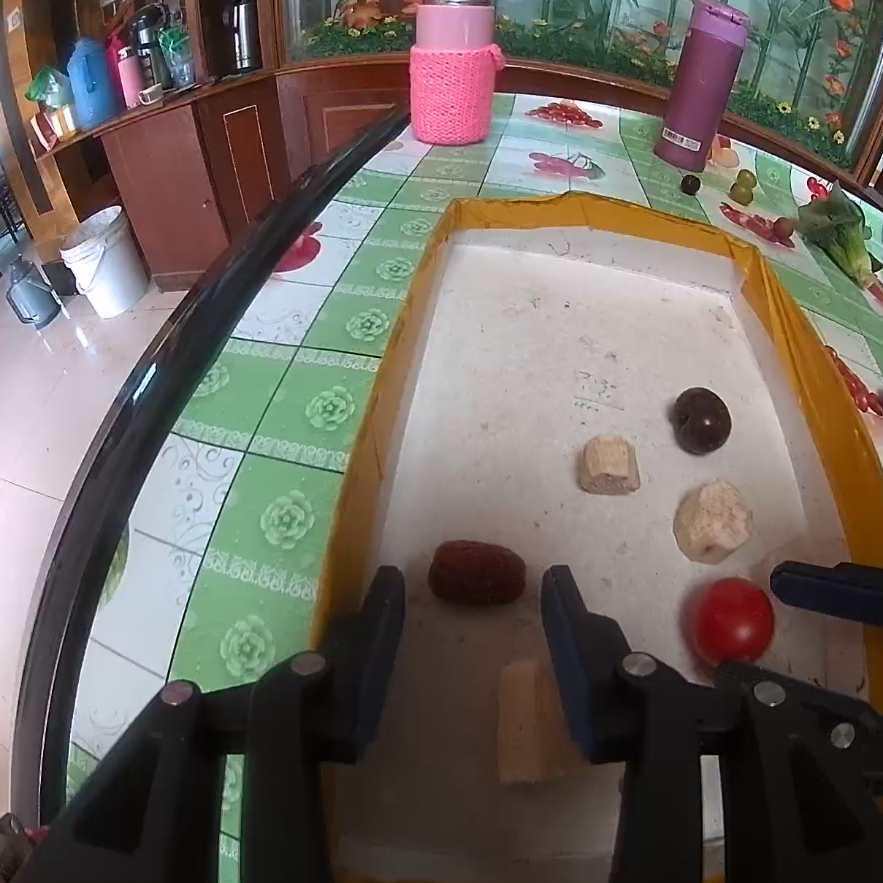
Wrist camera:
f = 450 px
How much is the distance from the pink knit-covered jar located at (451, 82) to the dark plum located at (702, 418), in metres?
0.345 metres.
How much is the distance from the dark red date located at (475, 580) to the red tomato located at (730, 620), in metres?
0.083 metres.
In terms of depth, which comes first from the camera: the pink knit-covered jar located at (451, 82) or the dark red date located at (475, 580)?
The dark red date.
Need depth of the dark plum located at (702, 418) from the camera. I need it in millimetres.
163 millimetres.
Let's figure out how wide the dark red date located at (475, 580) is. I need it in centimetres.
2.1 centimetres.
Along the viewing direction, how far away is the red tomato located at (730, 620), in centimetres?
11.9 centimetres.
